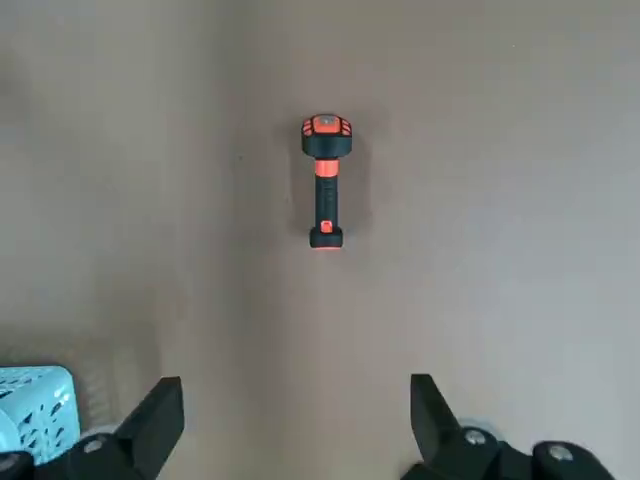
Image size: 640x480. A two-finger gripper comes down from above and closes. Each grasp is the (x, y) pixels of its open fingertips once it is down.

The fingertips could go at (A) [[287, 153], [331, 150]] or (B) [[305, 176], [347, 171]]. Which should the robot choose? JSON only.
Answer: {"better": "B", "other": "finger_hits_object"}

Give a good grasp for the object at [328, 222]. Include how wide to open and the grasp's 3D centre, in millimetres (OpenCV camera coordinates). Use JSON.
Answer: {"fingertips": [[308, 182], [343, 181]], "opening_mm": 50, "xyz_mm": [7, -86, 554]}

